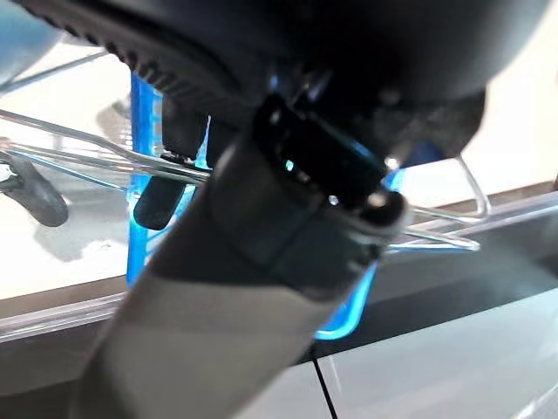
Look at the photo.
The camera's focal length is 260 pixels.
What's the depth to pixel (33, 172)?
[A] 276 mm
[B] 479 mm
B
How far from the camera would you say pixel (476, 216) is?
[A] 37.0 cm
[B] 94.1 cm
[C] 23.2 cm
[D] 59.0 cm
D
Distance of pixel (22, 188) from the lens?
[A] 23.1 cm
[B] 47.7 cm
B
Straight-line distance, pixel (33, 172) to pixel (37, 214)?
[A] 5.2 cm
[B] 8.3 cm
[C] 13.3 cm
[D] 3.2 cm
B
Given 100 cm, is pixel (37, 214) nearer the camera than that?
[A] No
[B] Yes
B
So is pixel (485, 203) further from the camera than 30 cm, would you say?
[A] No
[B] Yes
B
